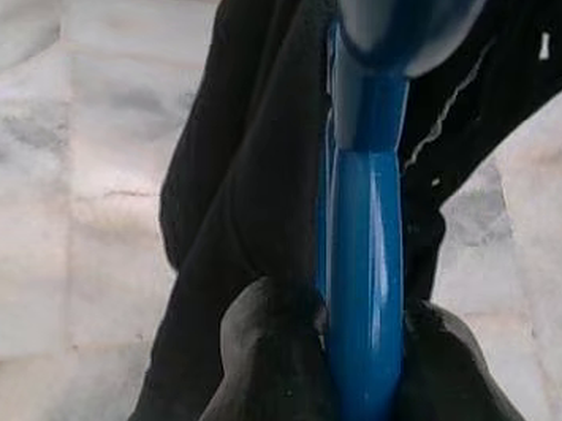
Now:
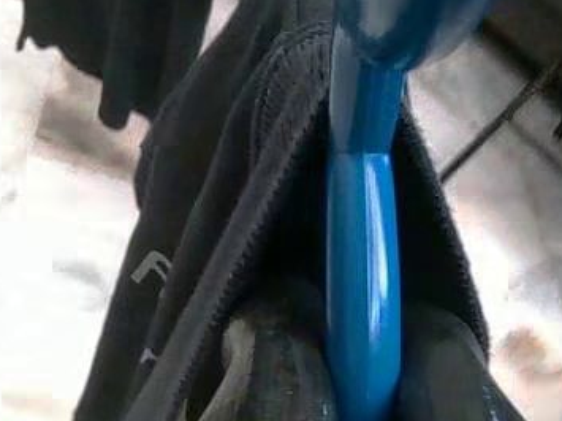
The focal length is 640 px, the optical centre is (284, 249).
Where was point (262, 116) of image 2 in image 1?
moved
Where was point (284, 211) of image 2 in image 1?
moved
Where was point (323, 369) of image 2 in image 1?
on the gripper
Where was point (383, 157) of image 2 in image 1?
on the gripper
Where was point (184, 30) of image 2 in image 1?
out of view
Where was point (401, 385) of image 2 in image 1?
on the gripper
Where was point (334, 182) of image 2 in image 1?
on the gripper
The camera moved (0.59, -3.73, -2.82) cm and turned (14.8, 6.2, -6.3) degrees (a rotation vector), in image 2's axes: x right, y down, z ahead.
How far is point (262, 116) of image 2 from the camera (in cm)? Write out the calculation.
Same point in image 1: it moved, so can't triangulate
Depth by eye ~ 11.6 cm
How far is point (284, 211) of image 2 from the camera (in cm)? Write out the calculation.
Same point in image 1: it moved, so can't triangulate
Depth by eye ~ 9.0 cm
